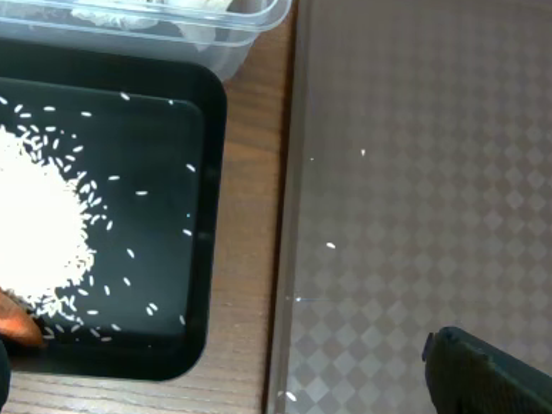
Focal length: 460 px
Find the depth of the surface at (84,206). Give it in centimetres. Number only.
29
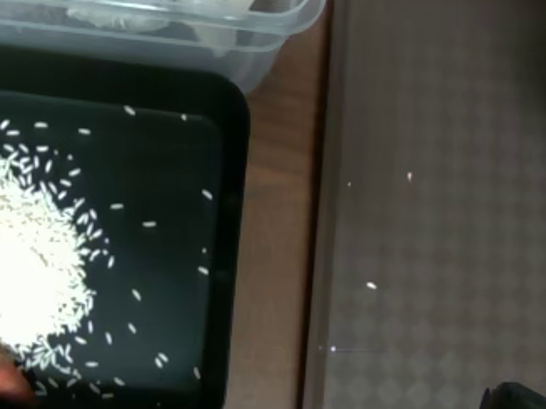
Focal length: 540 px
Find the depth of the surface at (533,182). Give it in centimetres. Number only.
35
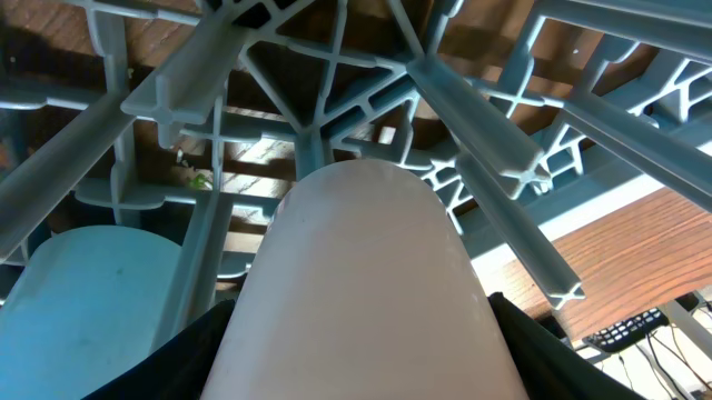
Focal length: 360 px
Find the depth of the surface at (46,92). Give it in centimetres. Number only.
13
